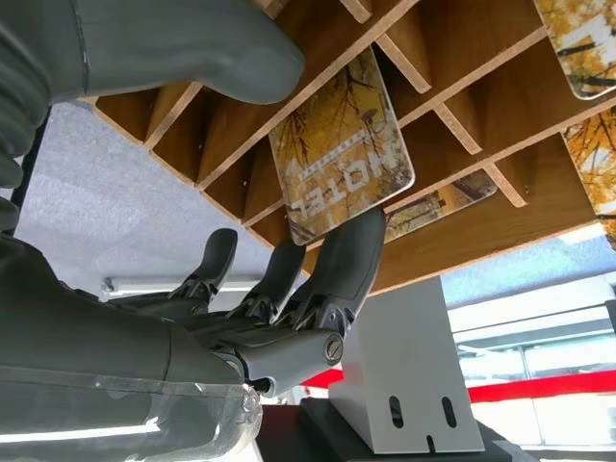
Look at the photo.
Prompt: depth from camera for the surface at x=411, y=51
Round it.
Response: about 4 inches

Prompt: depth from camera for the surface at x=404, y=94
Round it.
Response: about 5 inches

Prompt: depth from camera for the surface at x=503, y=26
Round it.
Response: about 4 inches

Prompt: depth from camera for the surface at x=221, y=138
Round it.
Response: about 6 inches

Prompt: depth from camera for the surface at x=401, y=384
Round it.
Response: about 26 inches

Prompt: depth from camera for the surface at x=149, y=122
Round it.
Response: about 6 inches

